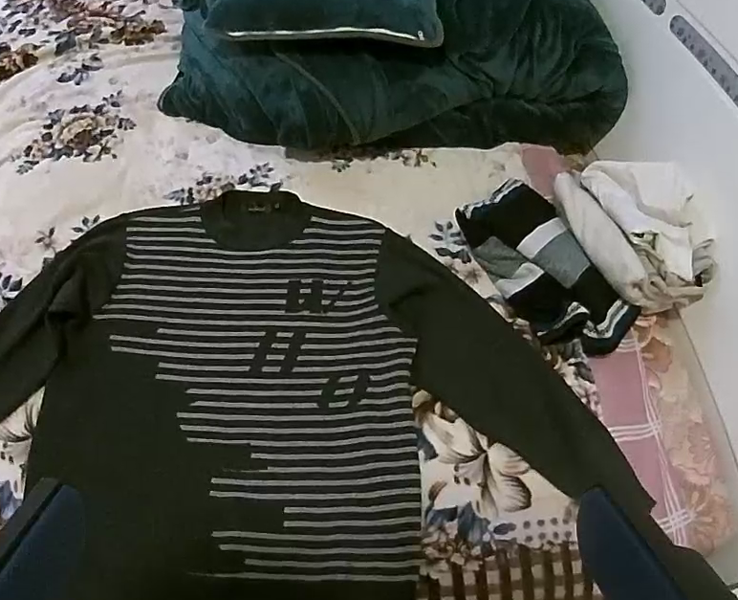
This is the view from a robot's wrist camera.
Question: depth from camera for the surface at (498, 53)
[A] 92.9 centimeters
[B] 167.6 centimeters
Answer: A

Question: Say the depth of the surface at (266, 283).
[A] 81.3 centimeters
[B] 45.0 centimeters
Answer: A

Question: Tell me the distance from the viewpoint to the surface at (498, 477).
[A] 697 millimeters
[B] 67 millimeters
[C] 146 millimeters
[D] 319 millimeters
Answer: A

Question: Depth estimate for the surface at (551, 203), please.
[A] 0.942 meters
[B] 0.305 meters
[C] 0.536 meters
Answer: A

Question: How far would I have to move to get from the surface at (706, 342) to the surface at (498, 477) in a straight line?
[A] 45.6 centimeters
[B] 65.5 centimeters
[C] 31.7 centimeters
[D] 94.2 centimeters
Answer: A

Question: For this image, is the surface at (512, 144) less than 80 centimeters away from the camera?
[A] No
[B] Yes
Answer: A

